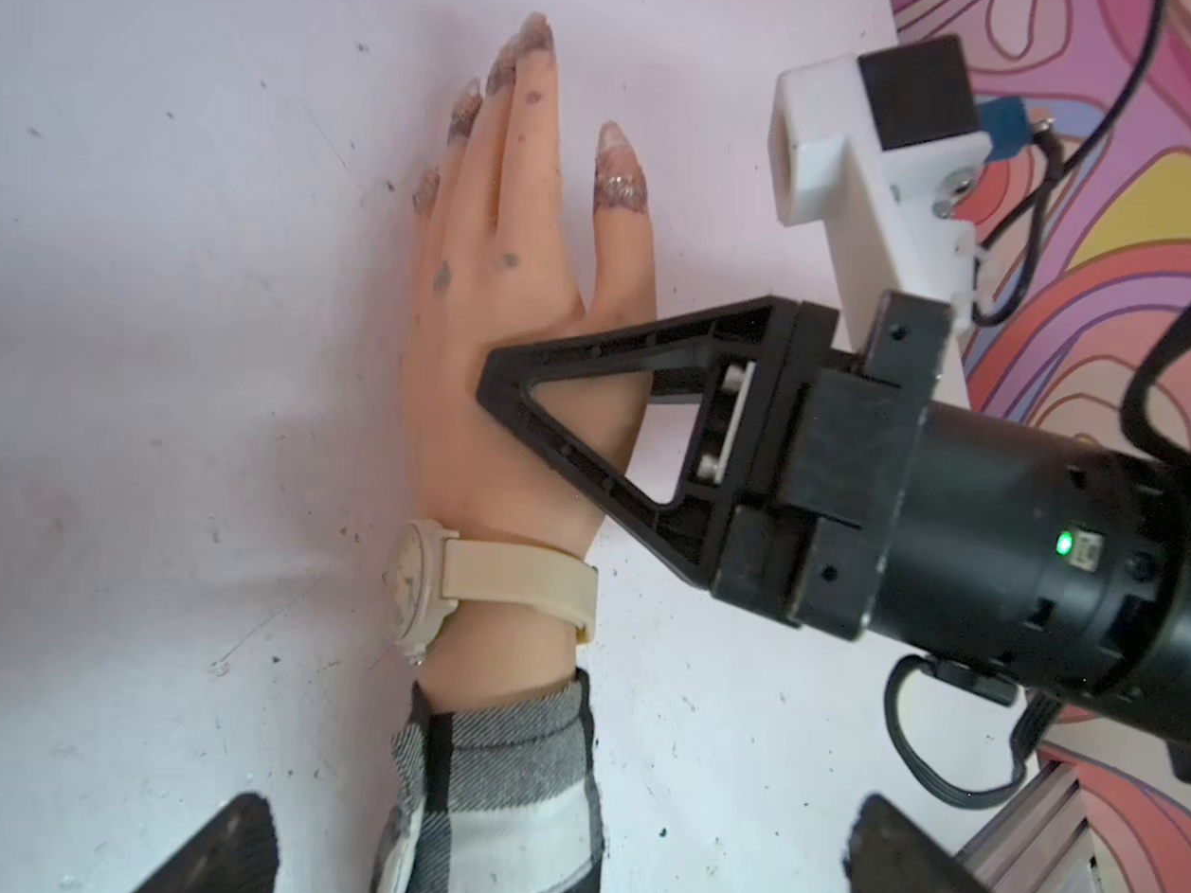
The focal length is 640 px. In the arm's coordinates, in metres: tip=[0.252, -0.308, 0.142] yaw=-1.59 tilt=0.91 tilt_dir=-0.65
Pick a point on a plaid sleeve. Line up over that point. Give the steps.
Plaid sleeve: pixel (495, 856)
Where the gripper would land: (295, 725)
Offset right in the picture ~ 0.034 m
Offset up in the picture ~ -0.026 m
Picture right, in the arm's axes = (cos(yaw), sin(yaw)) = (cos(-1.59), sin(-1.59)) = (-0.019, -1.000)
Picture up, in the arm's axes = (-sin(yaw), cos(yaw)) = (1.000, -0.019)
Move = offset right * picture right + offset up * picture up = 0.034 * (-0.019, -1.000) + (-0.026) * (1.000, -0.019) = (-0.027, -0.034) m
Goal = tip + move = (0.252, -0.308) + (-0.027, -0.034) = (0.225, -0.342) m
Length of the move = sqrt((-0.027)**2 + (-0.034)**2) = 0.043 m
Already lined up (within 0.02 m)? 0.043 >= 0.02, so no
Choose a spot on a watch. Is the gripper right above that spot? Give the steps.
Watch: pixel (504, 579)
Where the gripper would land: (295, 725)
Offset right in the picture ~ 0.032 m
Offset up in the picture ~ 0.039 m
Picture right, in the arm's axes = (cos(yaw), sin(yaw)) = (cos(-1.59), sin(-1.59)) = (-0.019, -1.000)
Picture up, in the arm's axes = (-sin(yaw), cos(yaw)) = (1.000, -0.019)
Move = offset right * picture right + offset up * picture up = 0.032 * (-0.019, -1.000) + 0.039 * (1.000, -0.019) = (0.038, -0.033) m
Goal = tip + move = (0.252, -0.308) + (0.038, -0.033) = (0.290, -0.341) m
Length of the move = sqrt(0.038**2 + (-0.033)**2) = 0.050 m
Lined up (within 0.02 m)? 0.050 >= 0.02, so no
